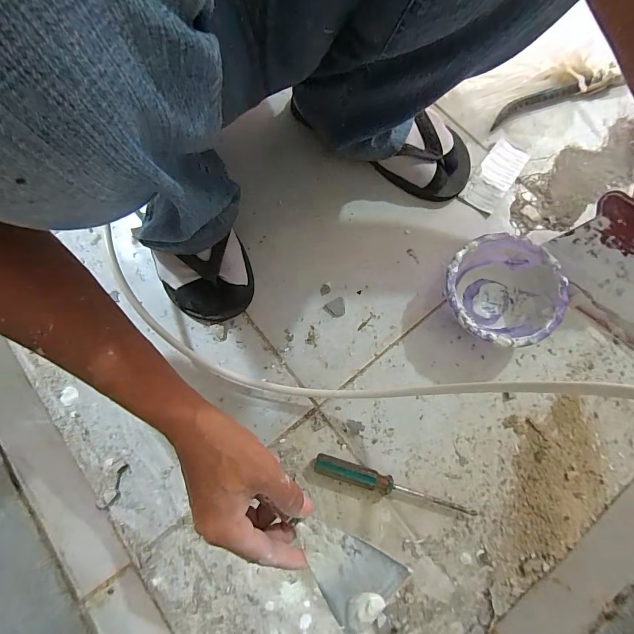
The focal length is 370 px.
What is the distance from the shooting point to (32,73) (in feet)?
0.305

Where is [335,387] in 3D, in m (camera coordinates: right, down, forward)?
(0.022, 0.084, 0.444)

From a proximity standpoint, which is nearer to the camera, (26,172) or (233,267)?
(26,172)

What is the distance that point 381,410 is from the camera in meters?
0.437

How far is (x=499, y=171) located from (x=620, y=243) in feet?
0.568

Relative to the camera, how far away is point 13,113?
9.7cm

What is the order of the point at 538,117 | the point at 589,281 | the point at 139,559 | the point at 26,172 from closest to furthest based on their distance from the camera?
the point at 26,172 < the point at 139,559 < the point at 589,281 < the point at 538,117

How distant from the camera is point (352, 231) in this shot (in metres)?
0.496

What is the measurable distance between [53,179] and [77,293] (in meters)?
0.206

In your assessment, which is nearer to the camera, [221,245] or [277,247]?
[221,245]

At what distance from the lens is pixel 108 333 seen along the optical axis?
290mm

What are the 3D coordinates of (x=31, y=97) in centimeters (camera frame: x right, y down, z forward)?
(-7.4, -5.7, 9.6)

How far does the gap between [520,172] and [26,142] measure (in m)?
0.562

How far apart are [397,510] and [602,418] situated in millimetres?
261

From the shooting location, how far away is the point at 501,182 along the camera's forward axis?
1.655 ft

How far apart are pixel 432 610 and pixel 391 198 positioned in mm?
481

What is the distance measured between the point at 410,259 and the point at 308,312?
0.150m

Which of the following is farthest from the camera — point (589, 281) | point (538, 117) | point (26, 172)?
point (538, 117)

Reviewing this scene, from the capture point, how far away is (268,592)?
39.1 centimetres

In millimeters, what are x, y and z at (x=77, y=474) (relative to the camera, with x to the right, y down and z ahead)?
(-268, 176, 416)

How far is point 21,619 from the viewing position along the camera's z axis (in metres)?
0.265

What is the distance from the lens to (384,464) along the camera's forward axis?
423mm

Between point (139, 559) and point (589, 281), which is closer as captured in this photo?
point (139, 559)
